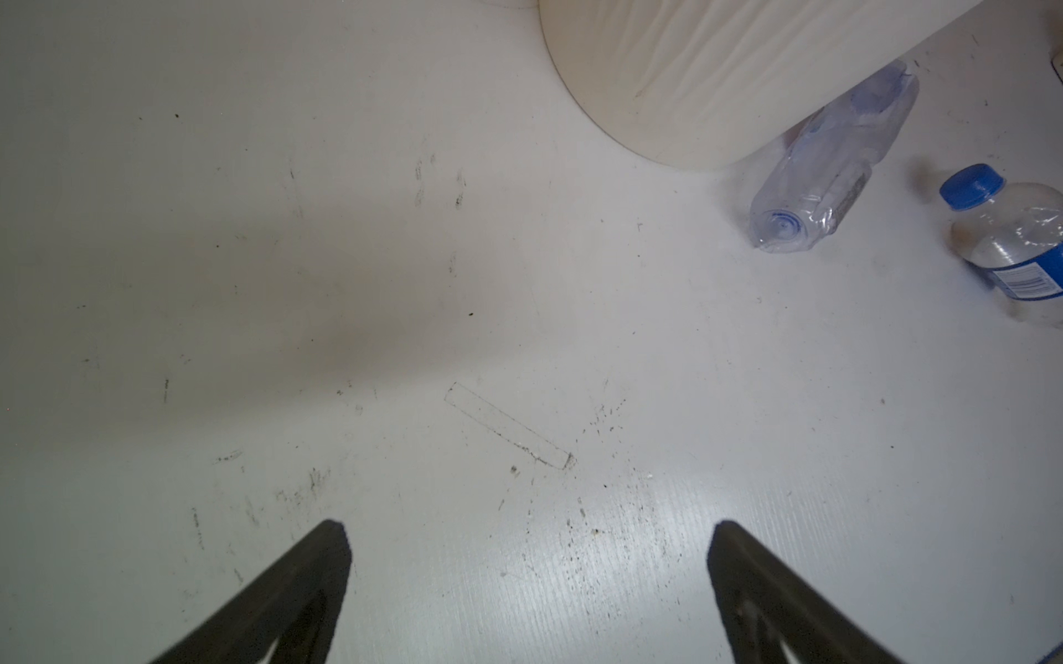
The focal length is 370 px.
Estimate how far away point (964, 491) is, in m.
0.295
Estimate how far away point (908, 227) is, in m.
0.318
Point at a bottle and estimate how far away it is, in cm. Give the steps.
Position in the image: (806, 197)
Edges: (768, 251), (901, 61)
Apparent size = sqrt((901 - 768)**2 + (251 - 61)**2) = 232 px
True size ~ 16.3 cm
Distance from the camera = focal length * true size / apparent size = 370 * 16.3 / 232 = 26.0 cm
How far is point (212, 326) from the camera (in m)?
0.196
